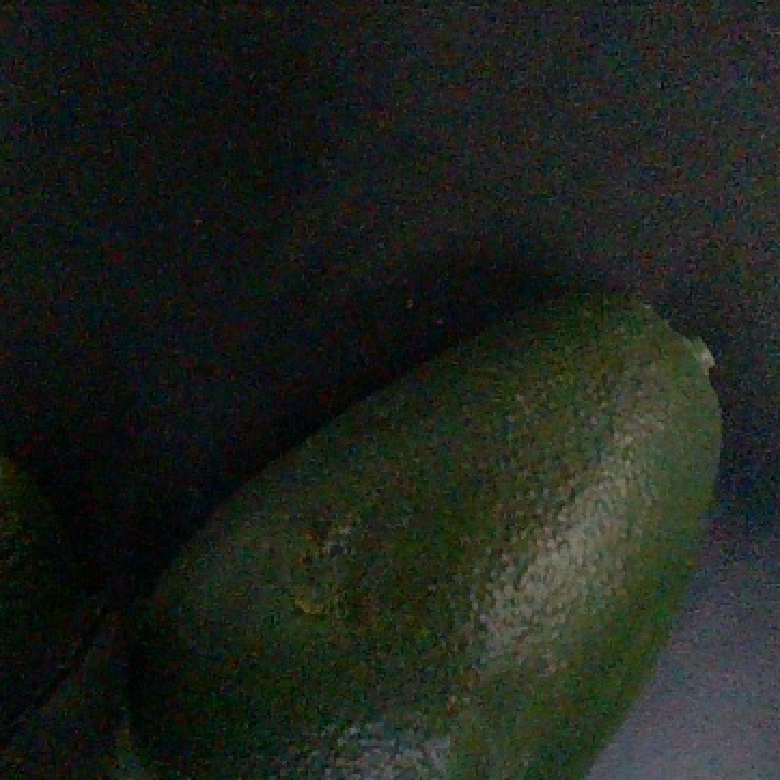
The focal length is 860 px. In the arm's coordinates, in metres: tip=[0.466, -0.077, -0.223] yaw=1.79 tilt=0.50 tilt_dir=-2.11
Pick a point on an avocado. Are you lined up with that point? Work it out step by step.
Avocado: at (419, 647)
Spot straight below the gripper: (463, 612)
Error right in the picture ~ 0.001 m
Error up in the picture ~ 0.003 m
Picture right, in the arm's axes = (cos(yaw), sin(yaw)) = (cos(1.79), sin(1.79)) = (-0.217, 0.976)
Picture up, in the arm's axes = (-sin(yaw), cos(yaw)) = (-0.976, -0.217)
Move = error right * picture right + error up * picture up = 0.001 * (-0.217, 0.976) + 0.003 * (-0.976, -0.217) = (-0.003, 0.000) m
Goal = tip + move = (0.466, -0.077) + (-0.003, 0.000) = (0.463, -0.077) m
Distance to move = sqrt((-0.003)**2 + 0.000**2) = 0.003 m
Lined up (within 0.02 m)? 0.003 < 0.02, so yes
